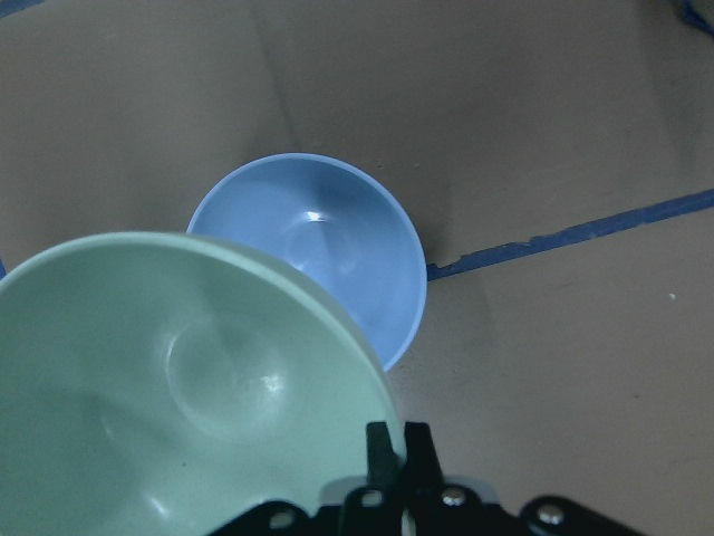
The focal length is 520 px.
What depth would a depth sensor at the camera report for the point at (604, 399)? 32.0 centimetres
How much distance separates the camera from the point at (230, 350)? 19.7 centimetres
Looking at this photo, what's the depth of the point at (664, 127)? 28.6 centimetres
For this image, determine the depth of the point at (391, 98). 30.1 centimetres
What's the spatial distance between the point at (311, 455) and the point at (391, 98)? 20.3 centimetres
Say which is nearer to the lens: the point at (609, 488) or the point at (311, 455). the point at (311, 455)
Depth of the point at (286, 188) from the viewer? 28.8 centimetres
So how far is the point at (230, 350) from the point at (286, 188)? 11.9 centimetres
